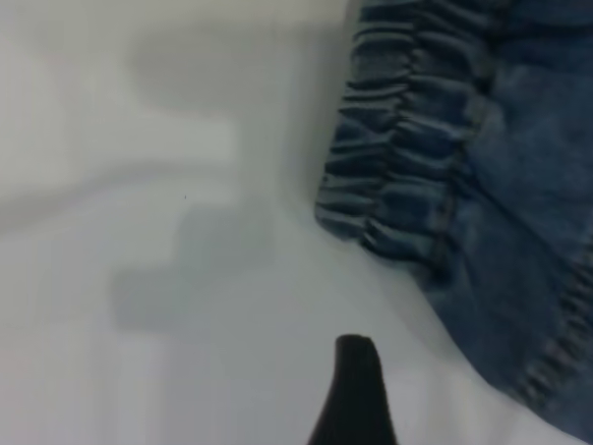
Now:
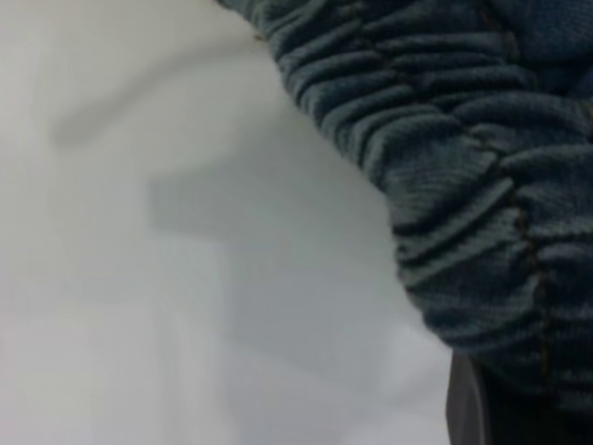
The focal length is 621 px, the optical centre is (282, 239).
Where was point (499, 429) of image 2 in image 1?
on the gripper
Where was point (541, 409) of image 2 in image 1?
on the gripper
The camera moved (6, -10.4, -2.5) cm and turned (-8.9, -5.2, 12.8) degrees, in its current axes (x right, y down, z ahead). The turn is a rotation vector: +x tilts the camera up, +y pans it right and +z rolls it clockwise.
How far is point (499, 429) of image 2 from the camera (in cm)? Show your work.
Match in image 1: it moves with the camera, so can't triangulate
Depth: about 9.3 cm
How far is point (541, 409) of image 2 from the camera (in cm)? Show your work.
Match in image 1: it moves with the camera, so can't triangulate
Depth: about 10.1 cm
